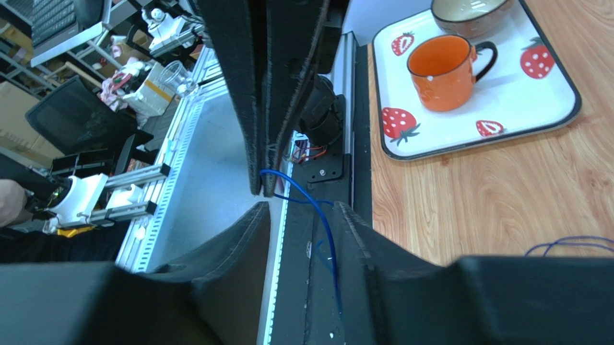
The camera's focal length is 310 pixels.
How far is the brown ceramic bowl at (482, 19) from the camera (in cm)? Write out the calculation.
Actual span ≈ 10.5 cm
Edge pixels: (435, 19), (502, 19)
Apparent span = 502 - 435 = 67 px
Distance from the camera = focal length * actual span / apparent span = 310 * 10.5 / 67 = 48.6 cm
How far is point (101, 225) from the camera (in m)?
0.876
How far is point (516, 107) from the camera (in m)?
0.451
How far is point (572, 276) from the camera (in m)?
0.033
